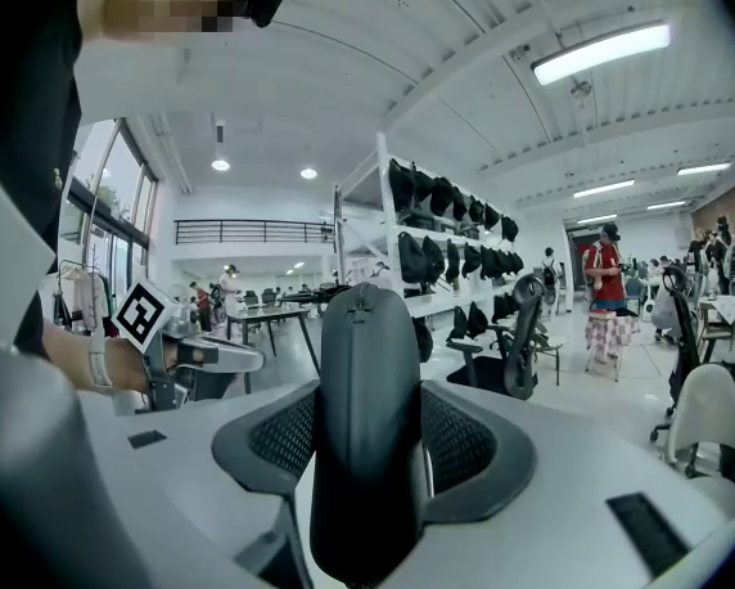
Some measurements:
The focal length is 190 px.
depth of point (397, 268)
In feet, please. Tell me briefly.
I'd estimate 3.1 ft.

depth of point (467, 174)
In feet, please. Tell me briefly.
I'd estimate 8.4 ft.

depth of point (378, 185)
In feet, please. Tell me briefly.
I'd estimate 4.1 ft.

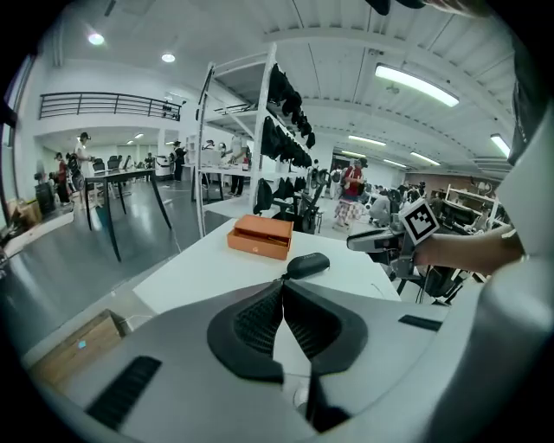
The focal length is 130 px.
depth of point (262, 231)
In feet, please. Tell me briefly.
I'd estimate 1.8 ft.

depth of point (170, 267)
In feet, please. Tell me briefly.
I'd estimate 1.1 ft.

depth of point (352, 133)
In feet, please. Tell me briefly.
I'd estimate 12.7 ft.

